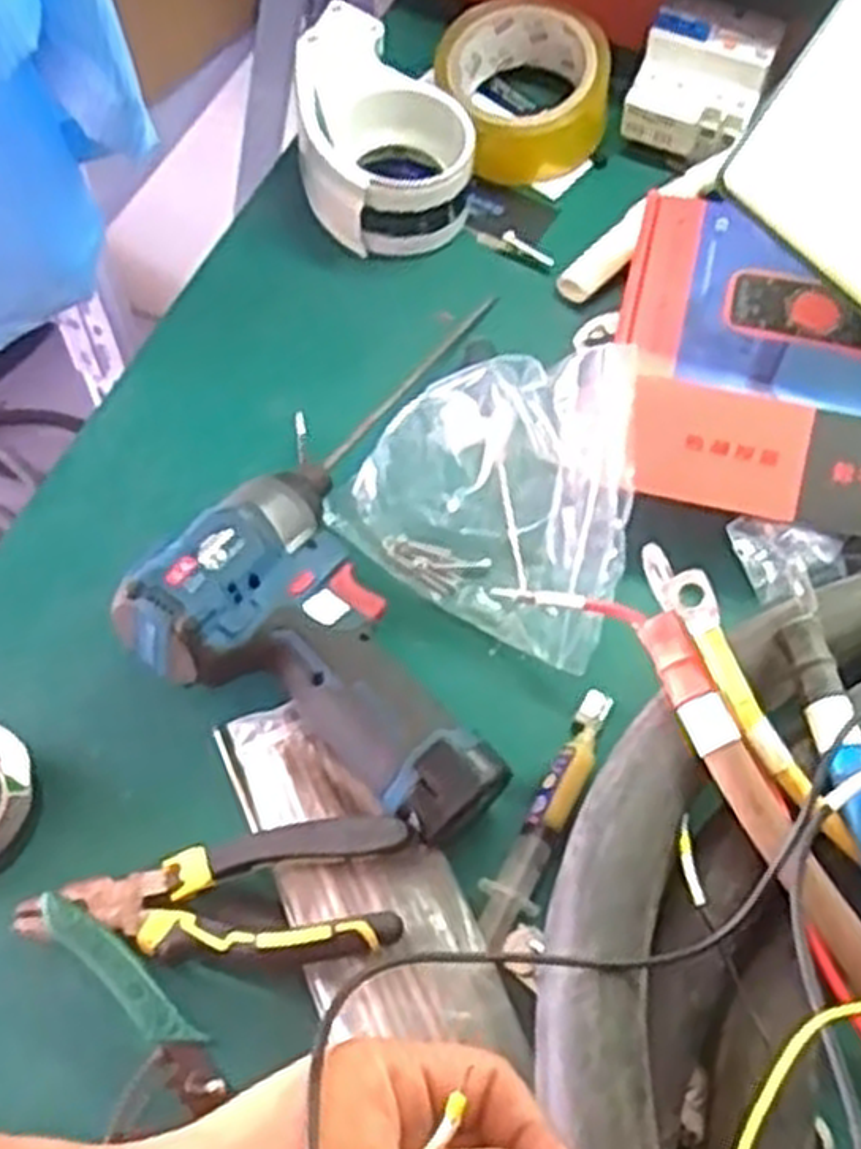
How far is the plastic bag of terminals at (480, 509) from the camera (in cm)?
56.7
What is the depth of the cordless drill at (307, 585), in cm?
54.4
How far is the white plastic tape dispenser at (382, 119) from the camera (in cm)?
69.2
